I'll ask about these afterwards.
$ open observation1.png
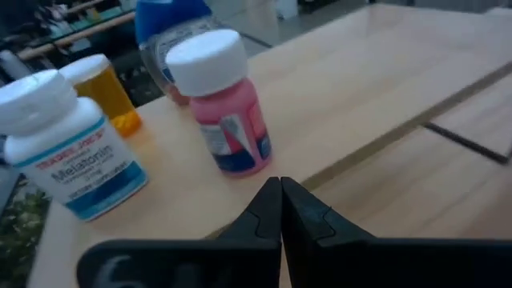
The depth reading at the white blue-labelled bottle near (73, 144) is 13.6 centimetres.
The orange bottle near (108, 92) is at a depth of 21.2 centimetres.
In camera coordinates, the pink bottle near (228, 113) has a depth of 12.8 centimetres.
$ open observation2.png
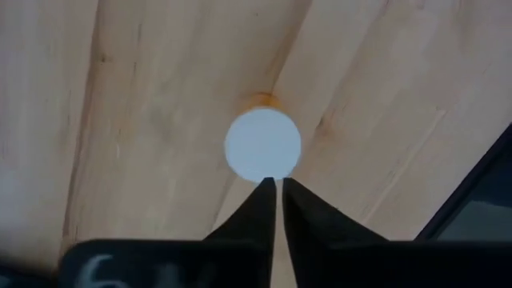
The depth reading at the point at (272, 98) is 20.4 centimetres.
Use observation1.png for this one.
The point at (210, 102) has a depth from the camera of 12.4 centimetres.
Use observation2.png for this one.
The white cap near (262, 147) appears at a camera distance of 14.6 centimetres.
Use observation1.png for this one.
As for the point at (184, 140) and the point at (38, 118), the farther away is the point at (184, 140).
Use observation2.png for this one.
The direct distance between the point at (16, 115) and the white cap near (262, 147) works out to 21.0 centimetres.
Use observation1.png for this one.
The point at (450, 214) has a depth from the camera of 25.2 centimetres.
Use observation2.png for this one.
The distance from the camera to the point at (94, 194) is 23.8 centimetres.
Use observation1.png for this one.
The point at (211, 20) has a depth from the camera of 22.3 centimetres.
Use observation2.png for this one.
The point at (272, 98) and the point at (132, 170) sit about 13.9 centimetres from each other.
